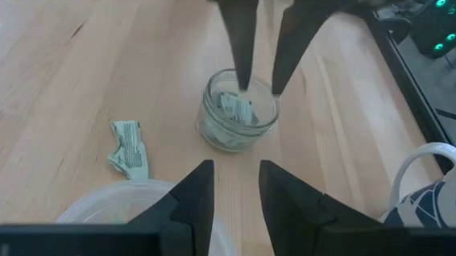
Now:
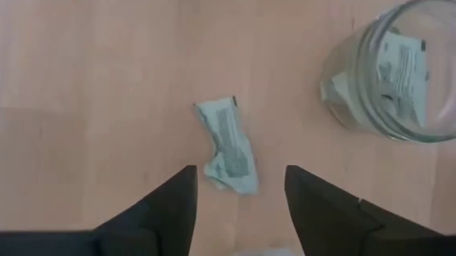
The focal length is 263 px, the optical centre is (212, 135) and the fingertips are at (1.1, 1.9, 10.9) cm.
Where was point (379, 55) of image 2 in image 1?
[222, 102]
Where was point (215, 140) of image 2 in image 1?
[120, 140]
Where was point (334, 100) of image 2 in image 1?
[206, 131]
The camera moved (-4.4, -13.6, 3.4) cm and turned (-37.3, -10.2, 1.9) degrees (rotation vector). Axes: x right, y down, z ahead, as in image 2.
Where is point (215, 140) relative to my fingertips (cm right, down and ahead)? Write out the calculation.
Same point in image 1: (120, 140)
Lens distortion: small
Corrected for the turn = (120, 140) rotated by (37.3, 10.2, -1.9) degrees = (154, -50)
Disparity in y = -50 - 140 = -190 px
Pixels from centre = -50 - 135 = -185 px
Depth = (focal length * move down - pixels from centre * move ahead) / disparity = (263 * (-13.6) - (-185) * 3.4) / (-190) = (-3576.8 - (-629)) / (-190) = -2947.8 / (-190) = 15.5 cm
Right of the camera = (x - centre x) * depth / focal length = (215 - 212) * 15.5 / 263 = 0.2 cm
Down from the camera = (y - centre y) * depth / focal length = (140 - 135) * 15.5 / 263 = 0.3 cm
From the fingertips = (right, down, depth) - fingertips = (0.2, 0.3, 15.5) - (1.1, 1.9, 10.9) = (-0.9, -1.6, 4.6) cm
Would closing now pinch that exact spot? no
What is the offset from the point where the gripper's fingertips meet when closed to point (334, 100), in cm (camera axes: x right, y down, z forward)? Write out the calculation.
Same point in image 1: (206, 131)
Lens distortion: small
Corrected for the turn = (206, 131) rotated by (37.3, 10.2, -1.9) degrees = (256, -75)
Disparity in y = -75 - 100 = -175 px
Pixels from centre = -75 - 135 = -210 px
Depth = (focal length * move down - pixels from centre * move ahead) / disparity = (263 * (-13.6) - (-210) * 3.4) / (-175) = (-3576.8 - (-714)) / (-175) = -2862.8 / (-175) = 16.4 cm
Right of the camera = (x - centre x) * depth / focal length = (334 - 212) * 16.4 / 263 = 7.6 cm
Down from the camera = (y - centre y) * depth / focal length = (100 - 135) * 16.4 / 263 = -2.2 cm
From the fingertips = (right, down, depth) - fingertips = (7.6, -2.2, 16.4) - (1.1, 1.9, 10.9) = (6.5, -4.1, 5.5) cm
Would closing now pinch that exact spot? no
